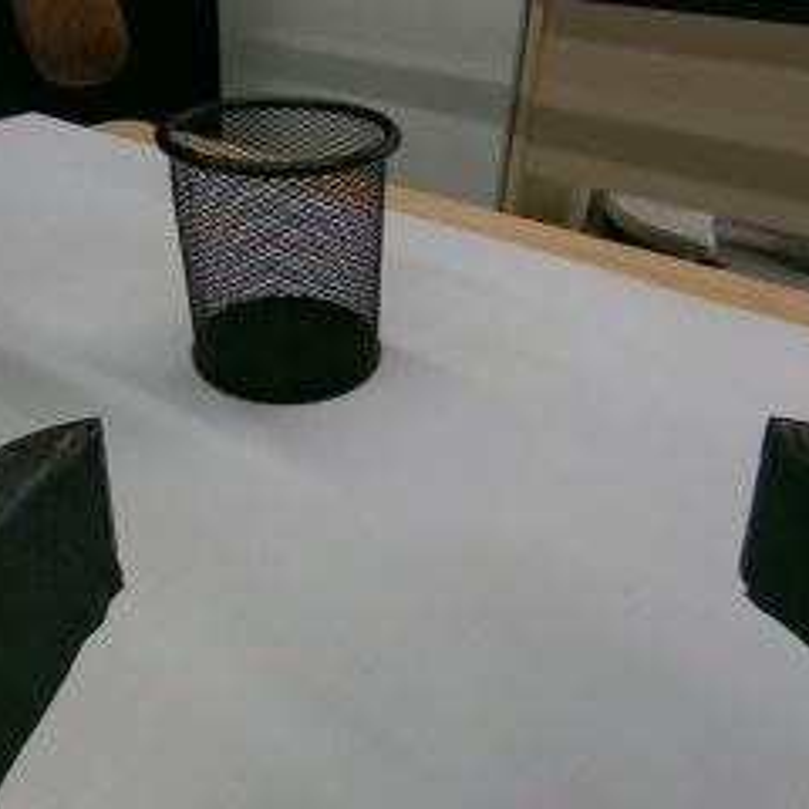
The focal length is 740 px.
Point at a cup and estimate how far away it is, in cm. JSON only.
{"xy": [311, 230], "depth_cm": 25.8}
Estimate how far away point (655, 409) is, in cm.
30.4
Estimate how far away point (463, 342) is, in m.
0.34
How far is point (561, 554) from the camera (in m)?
0.23
